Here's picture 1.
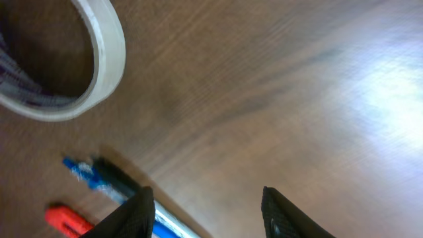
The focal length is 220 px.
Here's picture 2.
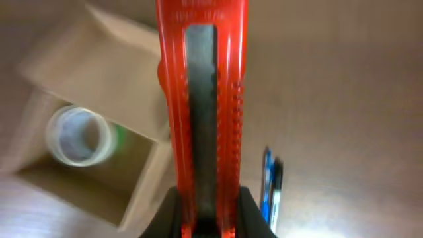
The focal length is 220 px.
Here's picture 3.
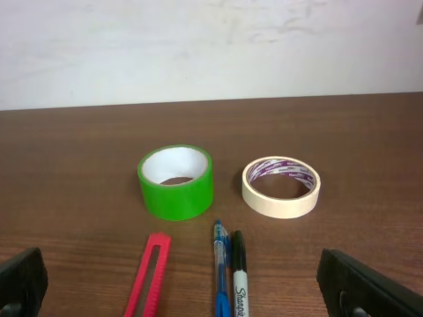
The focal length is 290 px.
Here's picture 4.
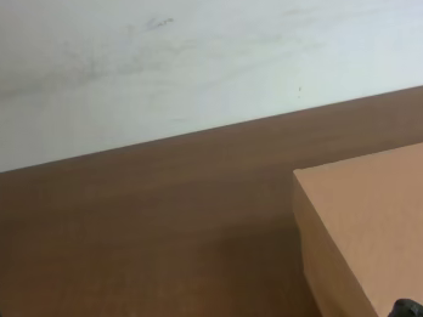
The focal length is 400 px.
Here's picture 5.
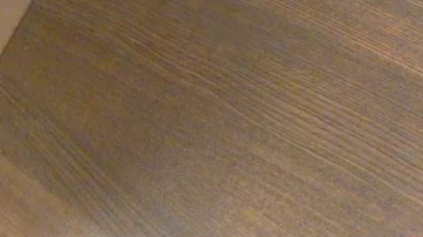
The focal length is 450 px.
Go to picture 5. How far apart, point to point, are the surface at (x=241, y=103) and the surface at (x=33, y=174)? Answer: 23.9 cm
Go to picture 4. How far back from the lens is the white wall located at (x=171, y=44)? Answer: 57.6 cm
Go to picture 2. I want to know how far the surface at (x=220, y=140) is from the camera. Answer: 6.9 cm
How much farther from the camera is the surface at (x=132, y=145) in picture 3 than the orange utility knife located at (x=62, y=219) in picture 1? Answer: 28.2 cm
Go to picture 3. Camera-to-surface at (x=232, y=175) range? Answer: 40.3 cm
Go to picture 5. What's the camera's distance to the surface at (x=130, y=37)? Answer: 48.6 cm
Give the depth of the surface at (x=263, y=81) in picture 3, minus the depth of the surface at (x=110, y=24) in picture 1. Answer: 47.8 cm
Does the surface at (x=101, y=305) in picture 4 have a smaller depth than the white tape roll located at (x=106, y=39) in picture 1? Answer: no
